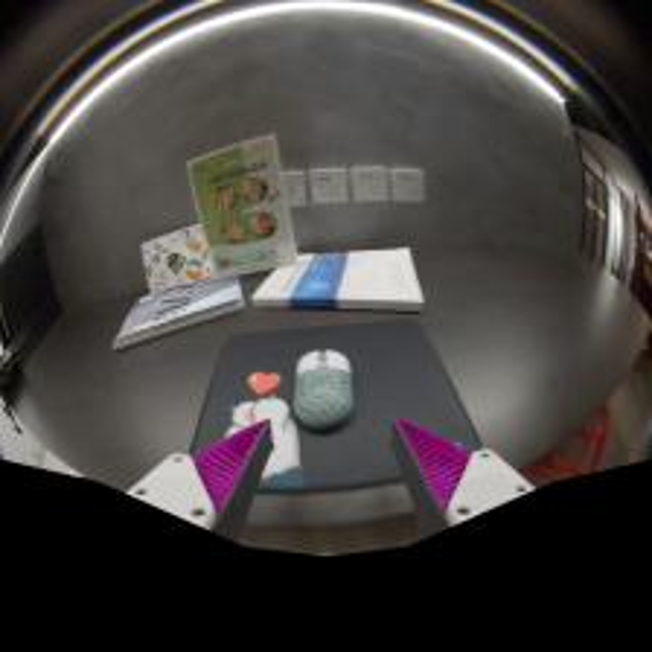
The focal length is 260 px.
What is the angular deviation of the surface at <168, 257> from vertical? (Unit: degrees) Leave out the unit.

16

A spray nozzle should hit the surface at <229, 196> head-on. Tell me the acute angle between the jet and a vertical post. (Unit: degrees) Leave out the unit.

90

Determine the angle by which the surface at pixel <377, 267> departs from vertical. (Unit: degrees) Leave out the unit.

85

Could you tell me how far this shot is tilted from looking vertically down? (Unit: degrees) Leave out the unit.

56

